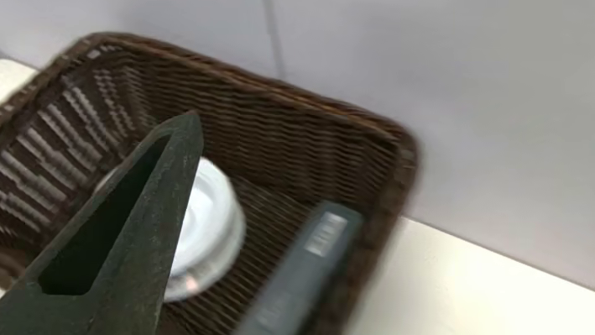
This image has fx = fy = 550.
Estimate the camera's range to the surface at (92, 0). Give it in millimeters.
454 mm

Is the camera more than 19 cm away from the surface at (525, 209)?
yes

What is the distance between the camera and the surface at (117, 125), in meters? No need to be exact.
0.48 m

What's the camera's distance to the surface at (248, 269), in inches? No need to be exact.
17 in

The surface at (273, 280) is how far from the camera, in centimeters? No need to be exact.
38 cm

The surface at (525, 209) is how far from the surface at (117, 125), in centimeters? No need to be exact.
34 cm

